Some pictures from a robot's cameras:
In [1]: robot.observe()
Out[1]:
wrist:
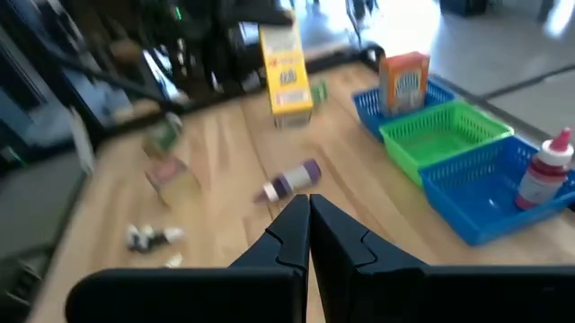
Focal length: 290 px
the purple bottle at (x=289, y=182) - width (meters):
0.036
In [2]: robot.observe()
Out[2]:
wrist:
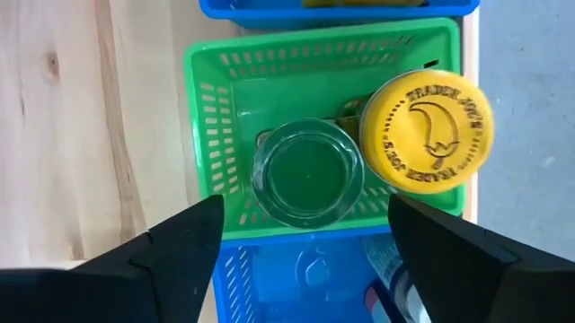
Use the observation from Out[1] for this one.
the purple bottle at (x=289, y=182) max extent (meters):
0.119
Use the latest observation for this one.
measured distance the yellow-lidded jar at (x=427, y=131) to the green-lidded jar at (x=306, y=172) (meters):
0.049
